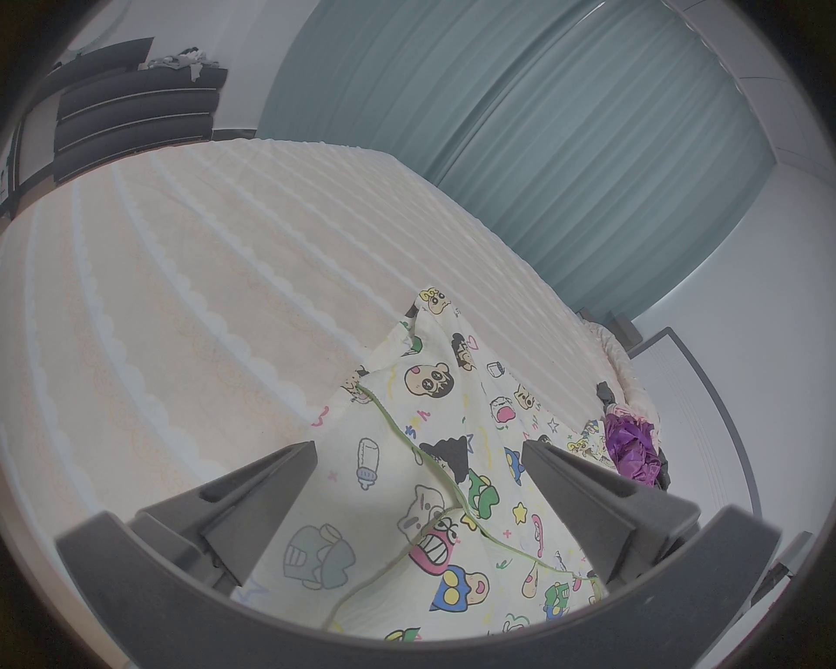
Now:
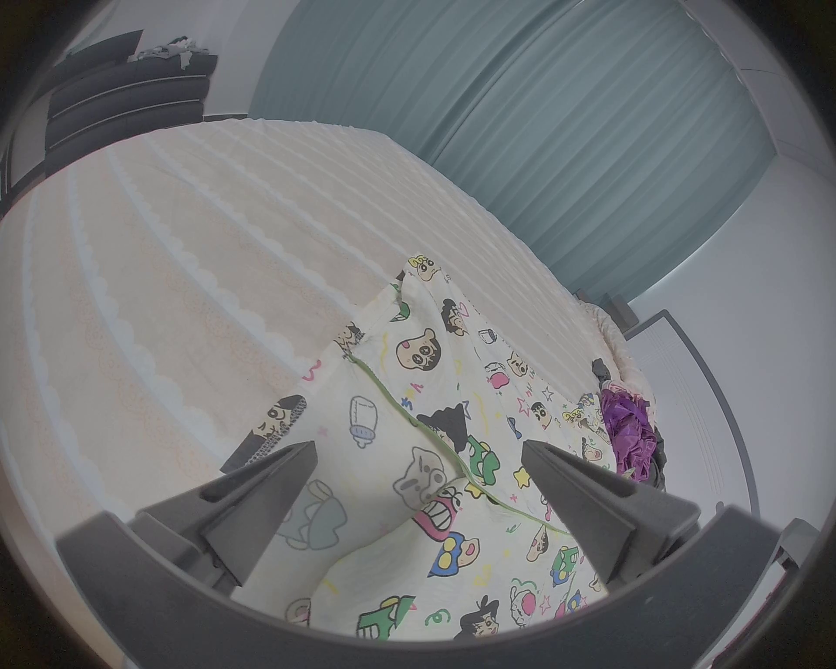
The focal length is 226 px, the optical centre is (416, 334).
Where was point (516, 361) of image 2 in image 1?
[523, 394]
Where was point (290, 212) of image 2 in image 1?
[299, 246]
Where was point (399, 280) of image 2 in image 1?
[408, 317]
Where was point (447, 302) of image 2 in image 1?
[456, 336]
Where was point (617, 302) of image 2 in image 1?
[621, 320]
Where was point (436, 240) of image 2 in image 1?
[443, 269]
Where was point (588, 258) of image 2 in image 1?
[591, 277]
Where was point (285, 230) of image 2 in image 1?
[294, 267]
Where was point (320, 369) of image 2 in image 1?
[328, 414]
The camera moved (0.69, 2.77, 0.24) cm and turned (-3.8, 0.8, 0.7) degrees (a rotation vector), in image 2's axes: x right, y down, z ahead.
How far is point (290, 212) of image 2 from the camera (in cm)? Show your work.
In image 1: (299, 246)
Lens distortion: too large to triangulate
Estimated depth ≈ 23.5 cm
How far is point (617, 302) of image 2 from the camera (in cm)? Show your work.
In image 1: (621, 320)
Lens distortion: too large to triangulate
Estimated depth ≈ 135.5 cm
